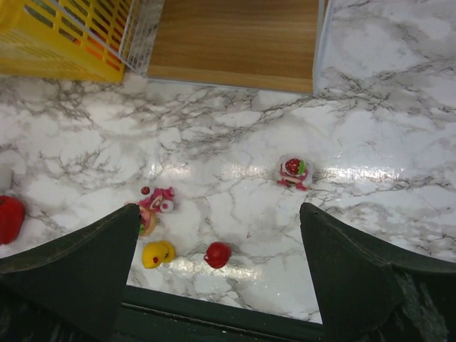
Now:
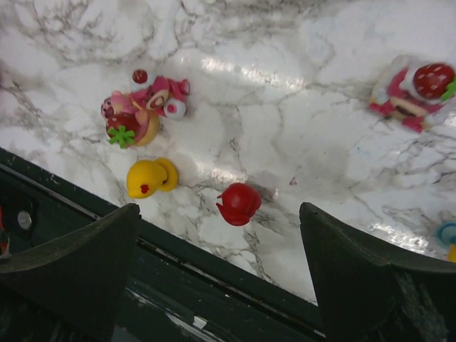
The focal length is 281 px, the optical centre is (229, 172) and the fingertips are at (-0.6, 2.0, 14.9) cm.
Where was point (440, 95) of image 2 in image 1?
[297, 172]
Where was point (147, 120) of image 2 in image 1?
[149, 217]
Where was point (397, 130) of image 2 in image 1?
[296, 192]
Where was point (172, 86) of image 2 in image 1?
[164, 192]
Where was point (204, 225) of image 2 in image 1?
[198, 281]
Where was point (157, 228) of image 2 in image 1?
[164, 293]
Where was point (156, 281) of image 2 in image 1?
[169, 338]
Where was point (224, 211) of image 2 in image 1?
[210, 261]
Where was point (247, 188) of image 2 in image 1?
[221, 243]
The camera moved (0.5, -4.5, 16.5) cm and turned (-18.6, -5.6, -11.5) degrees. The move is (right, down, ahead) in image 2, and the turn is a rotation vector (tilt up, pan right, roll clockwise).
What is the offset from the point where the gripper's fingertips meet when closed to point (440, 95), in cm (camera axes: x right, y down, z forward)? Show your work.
Same point in image 1: (297, 172)
Lens distortion: small
Without the rotation = (297, 172) rotated by (18.6, 5.6, 11.5) degrees = (339, 95)
Parallax in x = 339 - 440 = -101 px
Pixels from centre = 339 - 229 = 110 px
Depth = (focal length × move right - pixels from centre × move ahead) / parallax = (281 × 0.5 - 110 × 16.5) / (-101) = (140.5 - 1815) / (-101) = -1674.5 / (-101) = 16.6 cm
Right of the camera ≈ 12.7 cm
Down from the camera ≈ -4.6 cm
From the fingertips = (right, down, depth) - fingertips = (12.7, -4.6, 16.6) - (-0.6, 2.0, 14.9) = (13.3, -6.6, 1.7) cm
Would the fingertips close on that exact spot? no
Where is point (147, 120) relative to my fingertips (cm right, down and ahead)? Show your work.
Same point in image 1: (149, 217)
Lens distortion: small
Without the rotation = (149, 217) rotated by (18.6, 5.6, 11.5) degrees = (179, 112)
Parallax in x = 179 - 147 = 32 px
Pixels from centre = 179 - 229 = -50 px
Depth = (focal length × move right - pixels from centre × move ahead) / parallax = (281 × 0.5 - (-50) × 16.5) / 32 = (140.5 - (-825)) / 32 = 965.5 / 32 = 30.2 cm
Right of the camera = (x - centre x) × depth / focal length = (147 - 229) × 30.2 / 281 = -8.8 cm
Down from the camera = (y - centre y) × depth / focal length = (120 - 172) × 30.2 / 281 = -5.6 cm
From the fingertips = (right, down, depth) - fingertips = (-8.8, -5.6, 30.2) - (-0.6, 2.0, 14.9) = (-8.2, -7.6, 15.3) cm
Would the fingertips close on that exact spot? no
